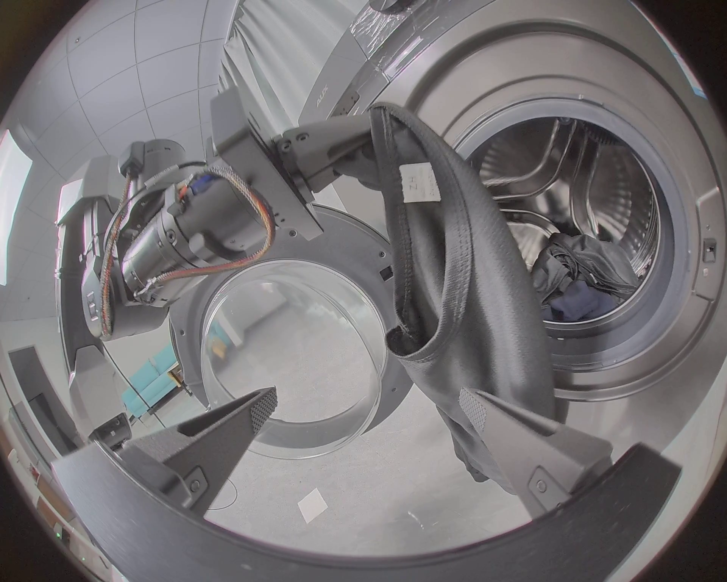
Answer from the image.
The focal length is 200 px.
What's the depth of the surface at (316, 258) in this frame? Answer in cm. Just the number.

26.6

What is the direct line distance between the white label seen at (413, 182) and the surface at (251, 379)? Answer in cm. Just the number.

35.3

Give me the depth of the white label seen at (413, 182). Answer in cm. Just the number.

9.4

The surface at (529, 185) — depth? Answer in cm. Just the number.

31.2

